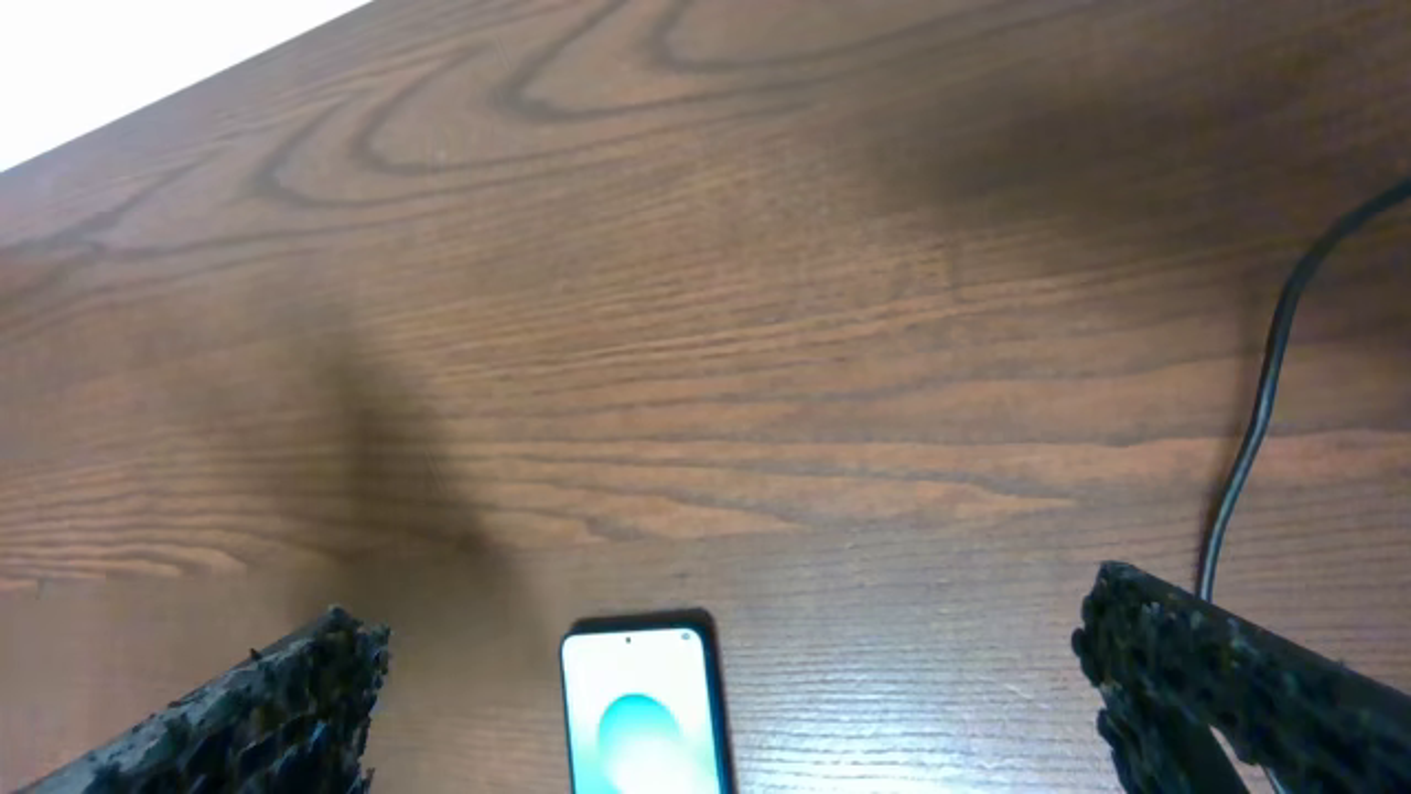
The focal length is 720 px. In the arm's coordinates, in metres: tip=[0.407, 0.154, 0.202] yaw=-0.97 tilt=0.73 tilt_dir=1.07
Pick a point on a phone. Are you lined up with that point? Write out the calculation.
Phone: pixel (644, 695)
Going straight down, the gripper lands at: (901, 583)
Offset right in the image ≈ -0.111 m
Offset up in the image ≈ -0.049 m
Image right, in the arm's axes = (cos(yaw), sin(yaw)) = (cos(-0.97), sin(-0.97)) = (0.565, -0.825)
Image up, in the arm's axes = (-sin(yaw), cos(yaw)) = (0.825, 0.565)
Move = offset right × image right + offset up × image up = -0.111 × (0.565, -0.825) + (-0.049) × (0.825, 0.565) = (-0.103, 0.064) m
New position = tip + move = (0.407, 0.154) + (-0.103, 0.064) = (0.304, 0.218) m
Distance to move = √((-0.103)² + 0.064²) = 0.121 m
Lined up (within 0.02 m)? 0.121 ≥ 0.02, so no
